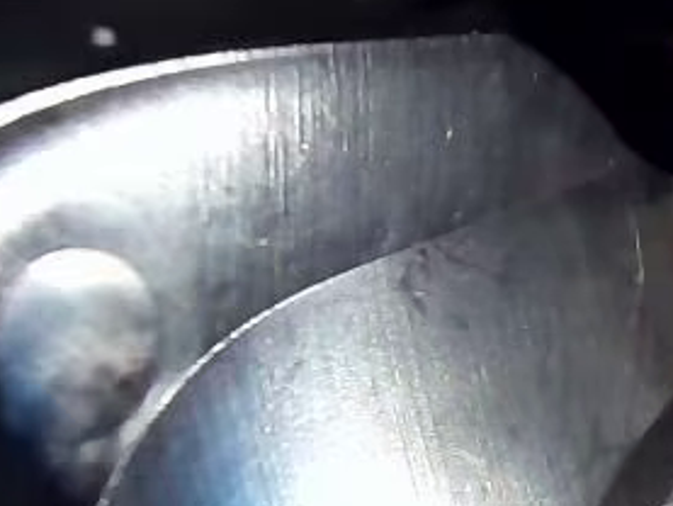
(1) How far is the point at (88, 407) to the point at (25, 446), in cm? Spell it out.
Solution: One centimetre.
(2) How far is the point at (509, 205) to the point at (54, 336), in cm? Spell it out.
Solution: Seven centimetres.
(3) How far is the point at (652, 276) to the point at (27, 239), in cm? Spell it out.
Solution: Nine centimetres.
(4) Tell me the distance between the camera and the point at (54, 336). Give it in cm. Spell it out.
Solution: Twelve centimetres.
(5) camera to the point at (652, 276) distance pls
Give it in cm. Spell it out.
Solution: Ten centimetres.
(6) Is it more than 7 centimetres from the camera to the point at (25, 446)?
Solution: Yes.
